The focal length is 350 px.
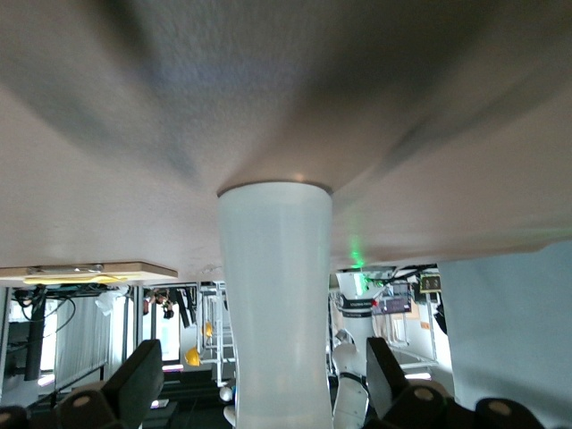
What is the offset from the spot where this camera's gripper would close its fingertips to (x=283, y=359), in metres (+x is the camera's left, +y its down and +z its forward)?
(-0.009, 0.014, 0.014)

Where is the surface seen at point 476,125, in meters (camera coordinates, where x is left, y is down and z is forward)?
(-0.071, -0.034, 0.130)

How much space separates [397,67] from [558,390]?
1.825 meters

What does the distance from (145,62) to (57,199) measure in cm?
15.2

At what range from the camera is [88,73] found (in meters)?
0.087

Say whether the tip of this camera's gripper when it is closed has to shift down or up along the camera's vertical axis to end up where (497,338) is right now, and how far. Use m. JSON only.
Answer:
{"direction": "down", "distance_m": 0.544}

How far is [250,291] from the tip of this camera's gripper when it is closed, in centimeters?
3.2

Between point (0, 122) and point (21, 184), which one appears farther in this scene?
point (21, 184)

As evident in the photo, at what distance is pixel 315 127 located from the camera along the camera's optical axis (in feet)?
0.408

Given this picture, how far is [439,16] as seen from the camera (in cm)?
7.4

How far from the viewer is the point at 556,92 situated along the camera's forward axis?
108mm

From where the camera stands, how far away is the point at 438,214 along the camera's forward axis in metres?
0.315

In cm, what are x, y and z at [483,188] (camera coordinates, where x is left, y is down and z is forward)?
(-12.9, -1.8, 22.6)

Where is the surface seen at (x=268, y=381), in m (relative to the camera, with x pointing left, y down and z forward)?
(0.010, 0.085, 0.176)

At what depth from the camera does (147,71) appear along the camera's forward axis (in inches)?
3.44

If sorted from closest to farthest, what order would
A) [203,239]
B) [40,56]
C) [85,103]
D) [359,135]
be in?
1. [40,56]
2. [85,103]
3. [359,135]
4. [203,239]

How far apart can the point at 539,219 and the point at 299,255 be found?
327mm

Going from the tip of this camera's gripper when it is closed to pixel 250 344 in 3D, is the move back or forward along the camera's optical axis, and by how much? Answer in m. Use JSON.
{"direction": "forward", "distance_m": 0.021}

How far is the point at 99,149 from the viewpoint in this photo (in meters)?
0.133

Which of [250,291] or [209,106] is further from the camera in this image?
[250,291]

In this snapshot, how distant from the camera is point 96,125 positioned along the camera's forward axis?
11.4 cm

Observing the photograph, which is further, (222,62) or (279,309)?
(279,309)

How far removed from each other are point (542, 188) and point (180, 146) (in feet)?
0.771

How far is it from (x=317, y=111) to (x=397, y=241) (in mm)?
429

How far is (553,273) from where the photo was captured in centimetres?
137.0

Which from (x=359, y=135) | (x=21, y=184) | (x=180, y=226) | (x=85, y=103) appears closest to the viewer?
(x=85, y=103)
